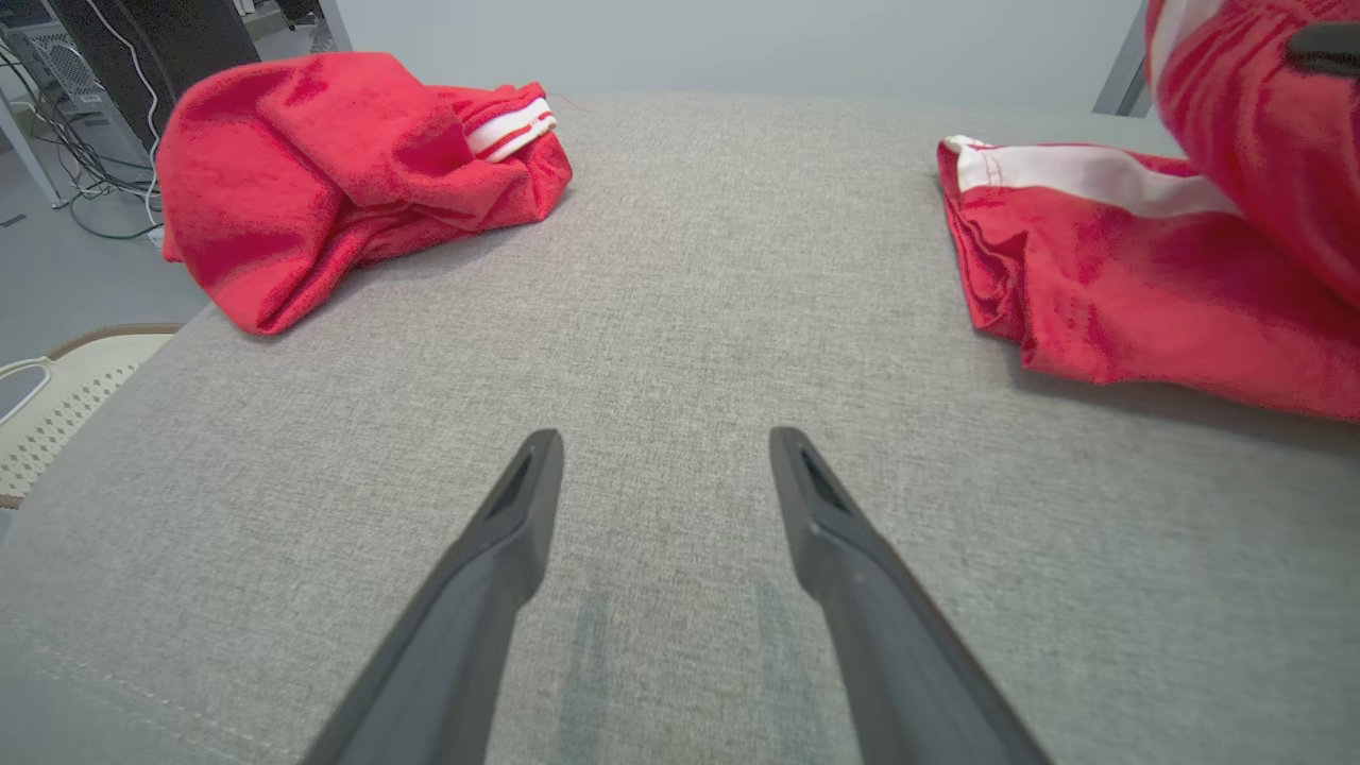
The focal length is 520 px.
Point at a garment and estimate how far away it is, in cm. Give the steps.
Location: (337, 166)
Edge pixels: (304, 58), (389, 256)
Size in pixels = √((389 - 304)² + (256 - 58)²) = 215 px
Real size ≈ 8.7 cm
Distance = focal length × real size / size in pixels = 520 × 8.7 / 215 = 21.0 cm
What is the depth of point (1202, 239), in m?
0.185
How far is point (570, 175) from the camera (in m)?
0.264
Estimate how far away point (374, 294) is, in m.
0.226
